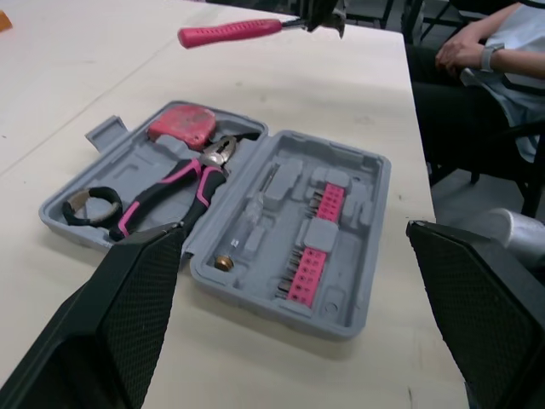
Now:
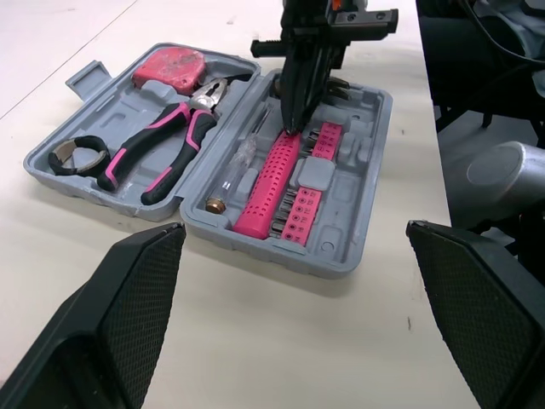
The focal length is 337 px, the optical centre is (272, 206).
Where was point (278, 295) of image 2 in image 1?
[282, 356]
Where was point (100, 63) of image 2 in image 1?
[118, 118]
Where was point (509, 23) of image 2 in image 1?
[492, 93]
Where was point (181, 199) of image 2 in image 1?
[191, 255]
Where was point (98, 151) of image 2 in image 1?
[111, 202]
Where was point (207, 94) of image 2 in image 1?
[217, 151]
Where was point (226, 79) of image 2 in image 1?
[236, 137]
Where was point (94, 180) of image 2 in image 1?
[107, 231]
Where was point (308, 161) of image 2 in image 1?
[313, 222]
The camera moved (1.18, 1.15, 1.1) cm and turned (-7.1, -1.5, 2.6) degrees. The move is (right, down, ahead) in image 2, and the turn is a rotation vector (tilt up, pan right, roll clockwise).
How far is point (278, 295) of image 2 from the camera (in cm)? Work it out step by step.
Same point in image 1: (282, 356)
Lens distortion: small
Corrected for the turn = (282, 356) rotated by (7.1, 1.5, -2.6) degrees = (296, 308)
Shift in x = 296 − 278 = 18 px
Pixels from centre = 296 − 272 = 24 px
Depth = (focal length × move right − pixels from centre × move ahead) / shift = (337 × 1.18 − 24 × 1.1) / 18 = (397.66 − 26.4) / 18 = 371.26 / 18 = 20.6 cm
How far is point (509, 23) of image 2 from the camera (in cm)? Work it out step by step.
Same point in image 1: (492, 93)
Lens distortion: small
Corrected for the turn = (492, 93) rotated by (7.1, 1.5, -2.6) degrees = (510, 31)
Shift in y = 31 − 23 = 8 px, too small to triangulate
Depth ≈ 76.4 cm
